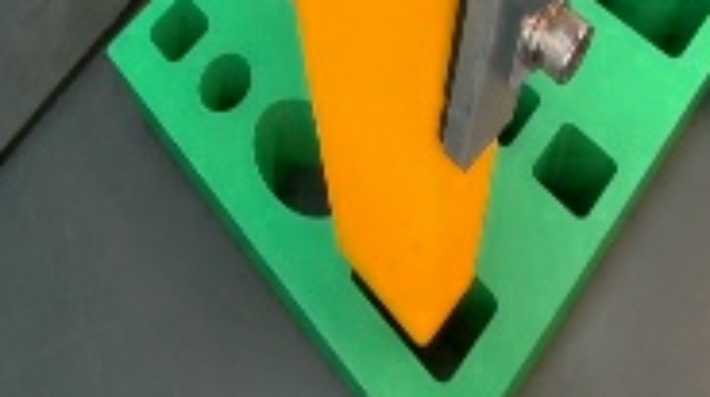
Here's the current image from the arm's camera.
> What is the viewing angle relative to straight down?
27 deg.
